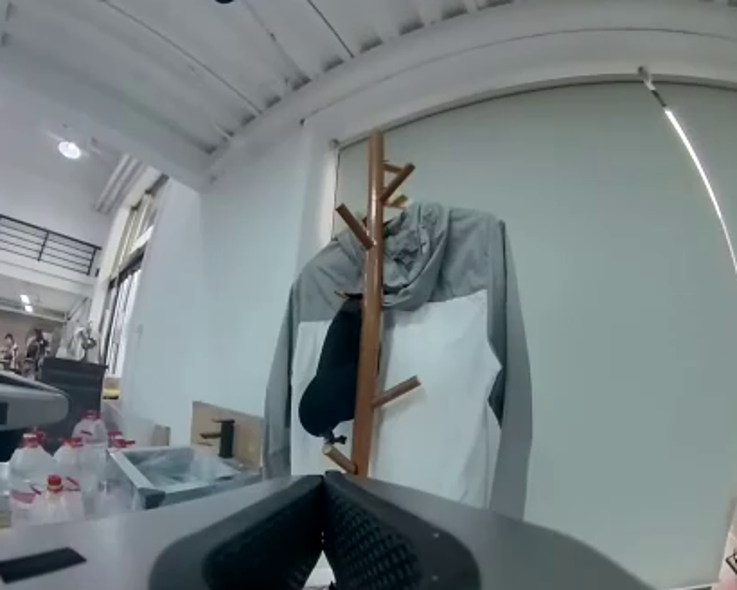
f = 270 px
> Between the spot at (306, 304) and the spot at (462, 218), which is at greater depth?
The spot at (306, 304)
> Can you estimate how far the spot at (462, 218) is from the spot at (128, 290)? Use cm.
About 477.1cm
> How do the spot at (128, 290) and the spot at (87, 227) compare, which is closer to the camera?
The spot at (128, 290)
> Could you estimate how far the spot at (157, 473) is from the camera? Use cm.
About 77.6cm
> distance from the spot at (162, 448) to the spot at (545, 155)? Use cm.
About 207.9cm
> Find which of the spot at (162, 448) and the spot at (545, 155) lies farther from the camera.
The spot at (545, 155)
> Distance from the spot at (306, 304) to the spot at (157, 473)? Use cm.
About 105.8cm
